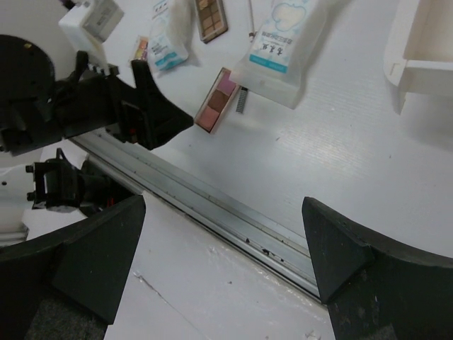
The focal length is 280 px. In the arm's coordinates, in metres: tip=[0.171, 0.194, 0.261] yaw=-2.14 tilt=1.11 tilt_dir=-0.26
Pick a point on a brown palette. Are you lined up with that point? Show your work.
Brown palette: pixel (213, 25)
Going straight down, the gripper lands at: (331, 208)
Offset right in the picture ≈ -0.178 m
Offset up in the picture ≈ 0.315 m
Picture right, in the arm's axes = (cos(yaw), sin(yaw)) = (cos(-2.14), sin(-2.14)) = (-0.539, -0.842)
Picture up, in the arm's axes = (-sin(yaw), cos(yaw)) = (0.842, -0.539)
Move = offset right × picture right + offset up × picture up = -0.178 × (-0.539, -0.842) + 0.315 × (0.842, -0.539) = (0.361, -0.020) m
New position = tip + move = (0.171, 0.194) + (0.361, -0.020) = (0.532, 0.174) m
Distance to move = √(0.361² + (-0.020)²) = 0.362 m
Lined up (within 0.02 m)? 0.362 ≥ 0.02, so no
